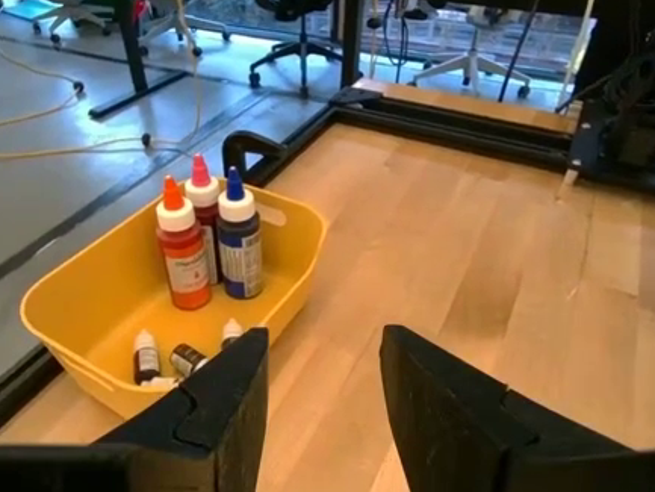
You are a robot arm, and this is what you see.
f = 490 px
Should the camera pan right to bring the red bottle located at column 179, row 229 to the centre of the shot?
a. no
b. yes
Answer: a. no
Is the red bottle located at column 179, row 229 less or more of a hazard to an arm working on the right side of the view than to one on the left?
a. less
b. more
Answer: a. less
If a tool sits on the left side of the small vial located at column 182, row 358 in the camera's view and pushes it sideways, will the small vial located at column 182, row 358 move away from the gripper?
a. no
b. yes
Answer: a. no
If you scatter-plot the objects' pixel coordinates on matplotlib's default y-up axes without inverting them, which of the red bottle located at column 179, row 229 or the small vial located at column 182, row 358 is plotted lower?
a. the small vial
b. the red bottle
Answer: b. the red bottle
If the items were numbered upward starting from the bottom of the picture, which of the small vial located at column 182, row 358 or the red bottle located at column 179, row 229 gets the larger number?
a. the small vial
b. the red bottle
Answer: b. the red bottle
